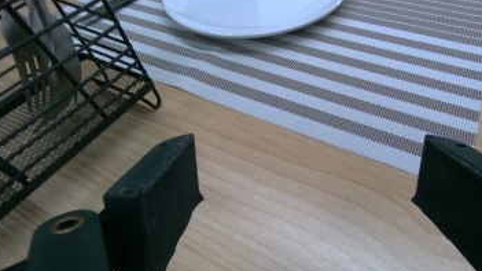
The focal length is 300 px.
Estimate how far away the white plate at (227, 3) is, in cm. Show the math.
Actual size ~ 17.8 cm
Edges: (164, 4), (339, 4)
Size in pixels = 339 - 164 = 175 px
Depth = focal length * actual size / size in pixels = 300 * 17.8 / 175 = 30.5 cm
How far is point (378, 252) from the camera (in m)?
0.161
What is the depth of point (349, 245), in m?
0.163
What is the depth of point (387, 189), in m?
0.182
